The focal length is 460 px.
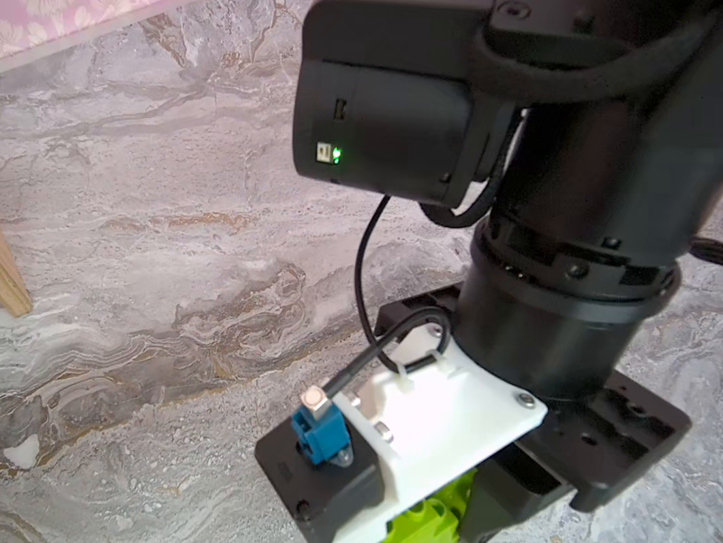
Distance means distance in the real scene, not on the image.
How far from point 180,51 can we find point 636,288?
43.3cm

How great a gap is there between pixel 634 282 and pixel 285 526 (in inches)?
8.49

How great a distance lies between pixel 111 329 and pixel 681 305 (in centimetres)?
44.4

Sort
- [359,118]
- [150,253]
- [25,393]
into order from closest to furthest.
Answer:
1. [359,118]
2. [25,393]
3. [150,253]

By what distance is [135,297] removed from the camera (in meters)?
0.31

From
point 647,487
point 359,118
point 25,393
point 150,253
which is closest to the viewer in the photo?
point 359,118

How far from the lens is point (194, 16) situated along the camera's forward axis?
0.47m

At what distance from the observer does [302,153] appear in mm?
158

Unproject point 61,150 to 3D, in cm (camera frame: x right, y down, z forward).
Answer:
(-25.2, -9.8, 34.9)

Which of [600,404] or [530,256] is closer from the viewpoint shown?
[530,256]

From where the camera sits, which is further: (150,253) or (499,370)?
(150,253)

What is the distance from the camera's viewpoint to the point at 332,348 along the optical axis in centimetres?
33.3

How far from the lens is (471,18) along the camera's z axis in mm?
131

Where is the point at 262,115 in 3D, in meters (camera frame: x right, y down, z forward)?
(-0.094, -0.134, 0.425)

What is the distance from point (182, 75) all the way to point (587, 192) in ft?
1.28

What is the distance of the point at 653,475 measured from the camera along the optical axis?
35.4 centimetres

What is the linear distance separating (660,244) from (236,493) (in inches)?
9.30

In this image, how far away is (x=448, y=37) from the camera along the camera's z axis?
0.14 meters

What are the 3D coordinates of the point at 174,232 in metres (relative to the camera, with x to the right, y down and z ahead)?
(-0.147, -0.029, 0.342)

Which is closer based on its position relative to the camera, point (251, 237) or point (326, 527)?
point (326, 527)

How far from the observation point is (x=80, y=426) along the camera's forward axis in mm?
256

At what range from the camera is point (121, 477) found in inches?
9.85

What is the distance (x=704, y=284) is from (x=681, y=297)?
2.8 cm
